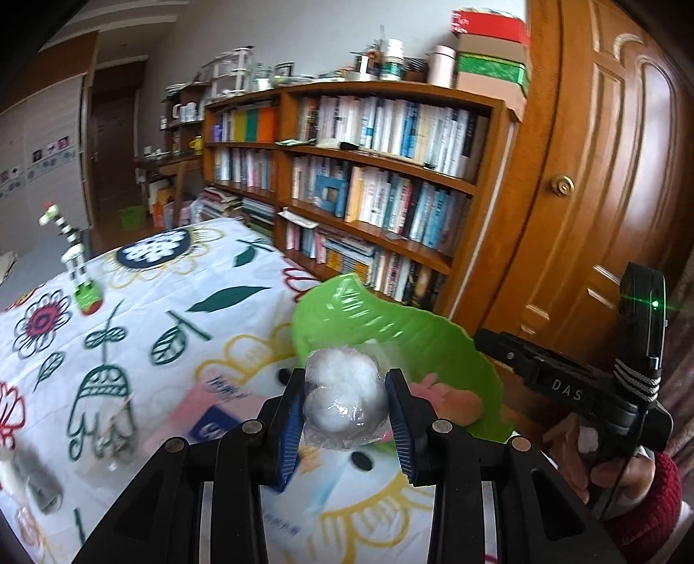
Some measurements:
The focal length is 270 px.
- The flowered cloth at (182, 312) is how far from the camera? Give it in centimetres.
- 28 centimeters
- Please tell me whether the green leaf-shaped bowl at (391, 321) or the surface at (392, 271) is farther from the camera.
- the surface at (392, 271)
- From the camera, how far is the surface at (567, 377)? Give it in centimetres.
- 11 centimeters
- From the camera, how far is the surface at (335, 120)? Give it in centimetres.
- 88 centimeters
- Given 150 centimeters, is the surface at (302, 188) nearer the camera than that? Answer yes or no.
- yes
